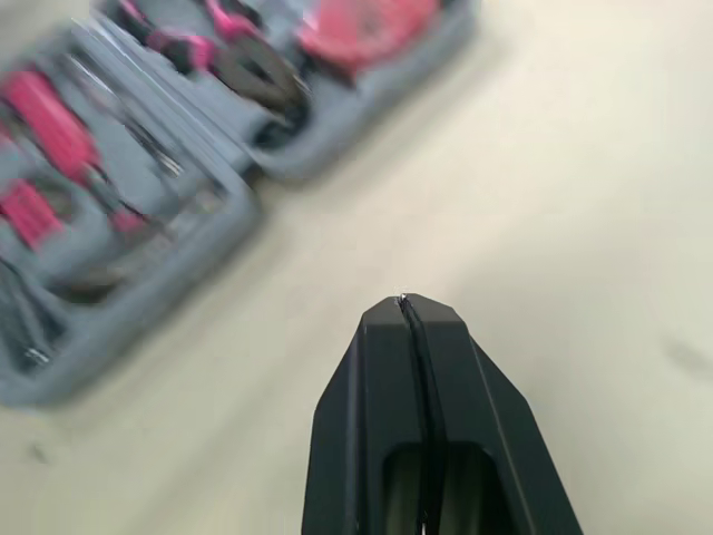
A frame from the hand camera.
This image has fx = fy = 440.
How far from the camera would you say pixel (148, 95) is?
Roughly 21.0 centimeters from the viewpoint.
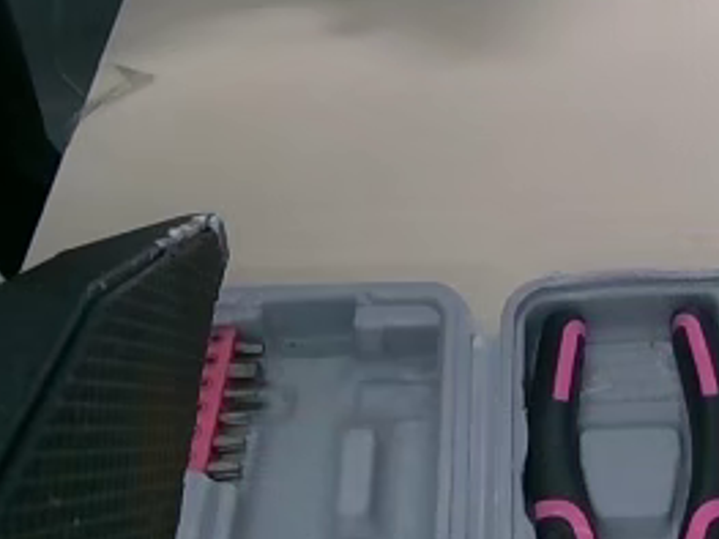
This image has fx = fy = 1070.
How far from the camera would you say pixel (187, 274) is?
Roughly 9.4 centimeters from the viewpoint.
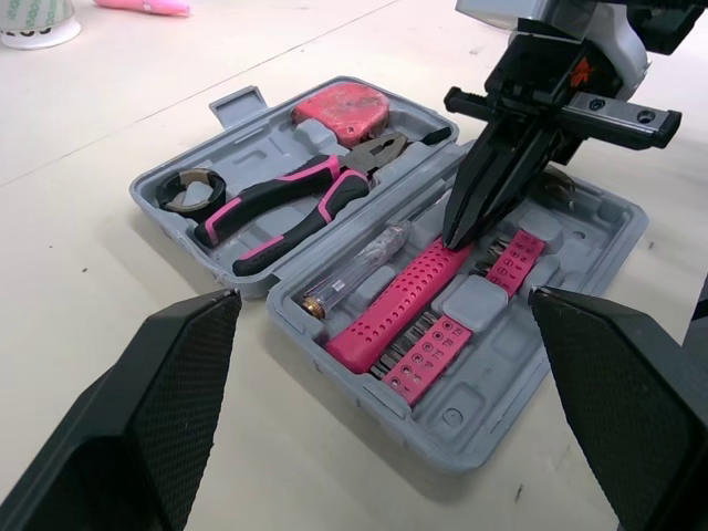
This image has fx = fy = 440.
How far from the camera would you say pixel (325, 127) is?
Roughly 30.9 centimeters from the viewpoint.
